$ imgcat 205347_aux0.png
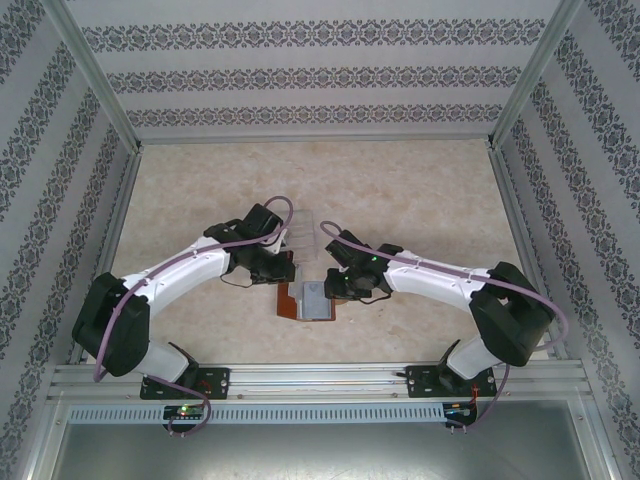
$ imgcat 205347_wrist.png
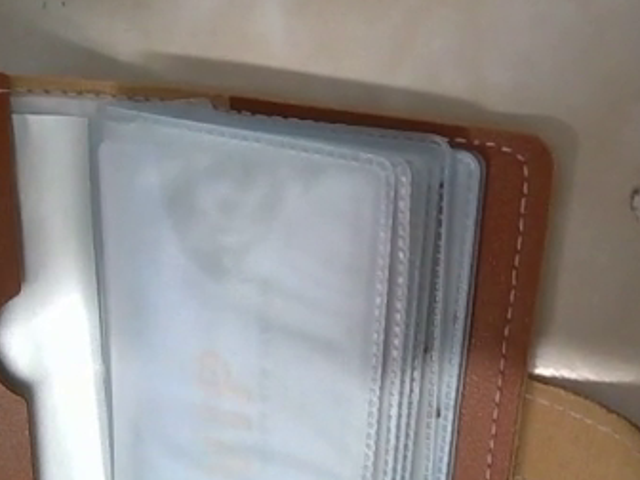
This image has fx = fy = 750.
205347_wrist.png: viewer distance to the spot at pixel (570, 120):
4.4in.
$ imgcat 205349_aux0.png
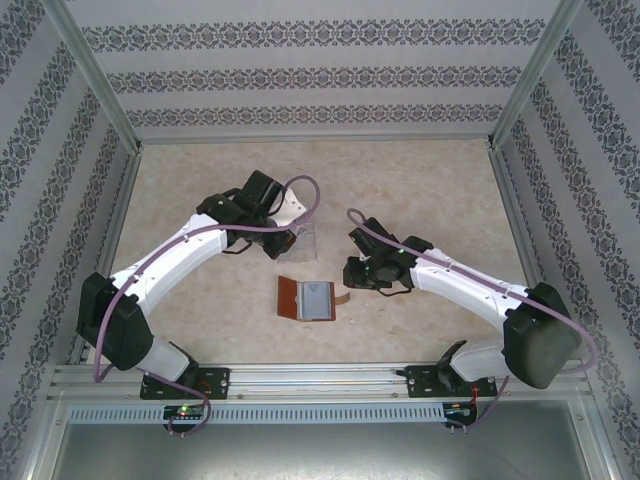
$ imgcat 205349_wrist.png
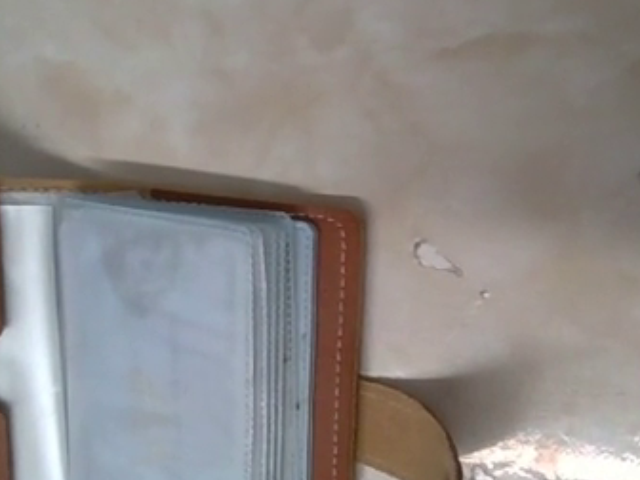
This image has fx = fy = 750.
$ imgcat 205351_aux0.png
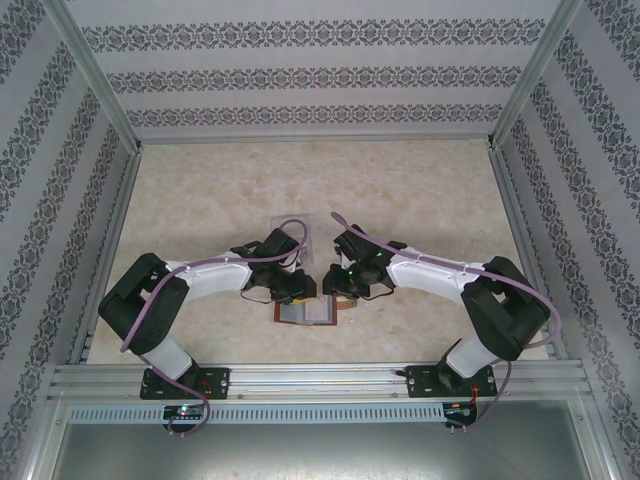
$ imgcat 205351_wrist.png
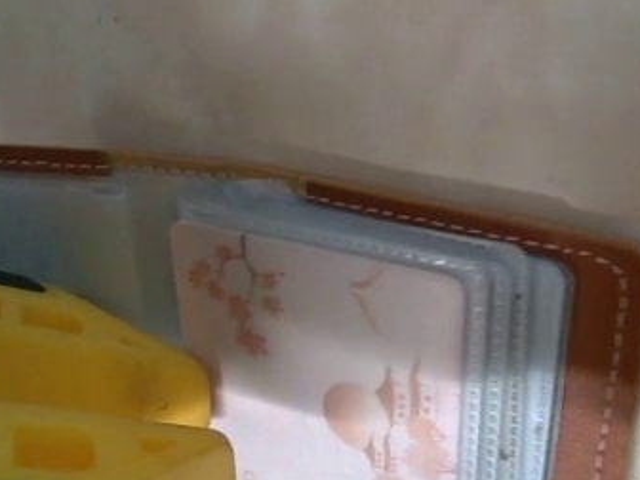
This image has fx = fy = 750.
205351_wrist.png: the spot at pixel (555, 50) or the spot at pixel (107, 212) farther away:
The spot at pixel (107, 212).
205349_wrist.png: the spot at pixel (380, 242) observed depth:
6.8in.
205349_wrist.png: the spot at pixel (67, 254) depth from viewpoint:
7.6in.
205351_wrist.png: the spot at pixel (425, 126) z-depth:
4.5in.
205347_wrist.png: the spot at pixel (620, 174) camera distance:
4.3in.
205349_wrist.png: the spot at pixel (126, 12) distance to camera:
7.6in.
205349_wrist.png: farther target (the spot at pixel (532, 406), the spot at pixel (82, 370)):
The spot at pixel (82, 370).
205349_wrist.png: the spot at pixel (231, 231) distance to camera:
6.8in.
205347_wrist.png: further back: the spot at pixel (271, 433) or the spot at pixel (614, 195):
The spot at pixel (271, 433).
